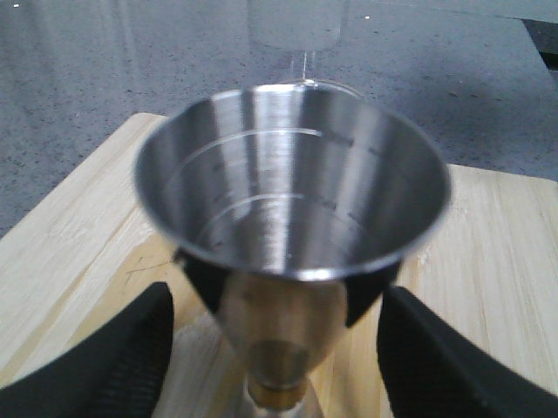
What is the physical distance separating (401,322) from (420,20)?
1.727ft

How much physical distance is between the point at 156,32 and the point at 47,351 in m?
0.391

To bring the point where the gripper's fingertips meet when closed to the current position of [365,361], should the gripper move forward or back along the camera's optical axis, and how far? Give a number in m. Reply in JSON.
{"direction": "forward", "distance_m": 0.048}

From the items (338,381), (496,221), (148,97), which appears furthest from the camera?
(148,97)

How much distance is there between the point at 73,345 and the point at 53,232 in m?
0.067

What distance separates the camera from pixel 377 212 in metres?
0.085

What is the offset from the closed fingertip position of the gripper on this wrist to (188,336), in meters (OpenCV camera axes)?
(-0.035, 0.024, 0.053)

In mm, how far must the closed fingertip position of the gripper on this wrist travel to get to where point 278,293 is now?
67

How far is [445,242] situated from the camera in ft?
0.703

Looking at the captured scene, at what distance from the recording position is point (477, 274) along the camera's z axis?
0.654ft

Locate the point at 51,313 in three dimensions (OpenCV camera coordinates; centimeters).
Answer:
(-9.2, 4.9, 17.5)

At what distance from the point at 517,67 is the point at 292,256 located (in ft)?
1.409

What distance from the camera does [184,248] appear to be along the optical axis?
5.4 centimetres

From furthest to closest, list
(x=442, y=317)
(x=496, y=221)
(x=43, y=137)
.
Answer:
1. (x=43, y=137)
2. (x=496, y=221)
3. (x=442, y=317)

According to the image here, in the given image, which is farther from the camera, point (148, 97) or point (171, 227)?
point (148, 97)

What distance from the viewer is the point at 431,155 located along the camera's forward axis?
0.069 m

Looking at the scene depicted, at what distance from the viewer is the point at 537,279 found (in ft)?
0.652

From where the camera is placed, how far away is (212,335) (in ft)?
0.557

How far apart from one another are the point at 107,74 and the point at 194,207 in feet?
1.135

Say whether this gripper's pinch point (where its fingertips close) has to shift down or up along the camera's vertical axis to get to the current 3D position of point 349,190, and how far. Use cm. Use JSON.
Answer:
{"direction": "up", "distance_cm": 3.3}

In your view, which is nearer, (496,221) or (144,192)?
(144,192)

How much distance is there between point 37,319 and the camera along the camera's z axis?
6.78 inches

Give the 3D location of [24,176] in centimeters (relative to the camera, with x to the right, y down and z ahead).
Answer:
(-15.9, -0.9, 27.0)

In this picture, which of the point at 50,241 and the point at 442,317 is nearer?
the point at 442,317

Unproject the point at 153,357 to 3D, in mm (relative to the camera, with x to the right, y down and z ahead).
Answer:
(-28, 36, 95)

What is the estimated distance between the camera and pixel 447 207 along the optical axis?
0.199 ft

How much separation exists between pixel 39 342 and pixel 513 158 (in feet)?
1.003
